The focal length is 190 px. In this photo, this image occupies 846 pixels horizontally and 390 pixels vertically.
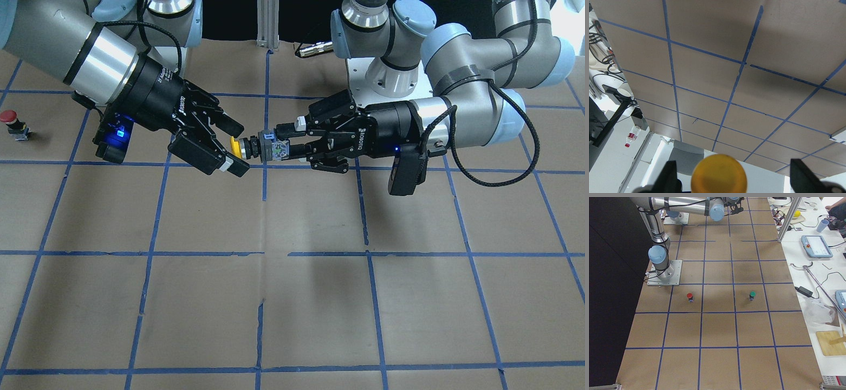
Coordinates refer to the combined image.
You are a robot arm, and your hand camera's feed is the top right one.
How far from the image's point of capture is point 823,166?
1.025 m

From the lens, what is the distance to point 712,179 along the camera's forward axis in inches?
4.79

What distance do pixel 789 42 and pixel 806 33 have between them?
45 mm

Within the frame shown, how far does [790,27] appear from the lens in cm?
43.2

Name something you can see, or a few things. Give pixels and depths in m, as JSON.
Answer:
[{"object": "cap", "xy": [718, 173], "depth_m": 0.123}]

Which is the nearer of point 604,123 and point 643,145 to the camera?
point 604,123

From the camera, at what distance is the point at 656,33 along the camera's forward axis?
1.857ft

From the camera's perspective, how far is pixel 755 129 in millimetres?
896

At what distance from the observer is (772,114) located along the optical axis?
75.1 centimetres

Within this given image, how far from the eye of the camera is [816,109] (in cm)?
64.7

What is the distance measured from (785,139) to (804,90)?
0.377 m

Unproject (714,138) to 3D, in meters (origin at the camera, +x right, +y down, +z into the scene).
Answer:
(-0.026, 0.260, 1.149)

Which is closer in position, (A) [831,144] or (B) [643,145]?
(A) [831,144]

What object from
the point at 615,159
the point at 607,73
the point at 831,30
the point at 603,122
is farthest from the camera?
the point at 615,159

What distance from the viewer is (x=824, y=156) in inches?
36.26

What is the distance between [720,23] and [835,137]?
62.7 cm

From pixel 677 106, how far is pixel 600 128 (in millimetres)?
565

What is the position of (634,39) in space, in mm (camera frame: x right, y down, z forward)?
(-276, -189, 616)
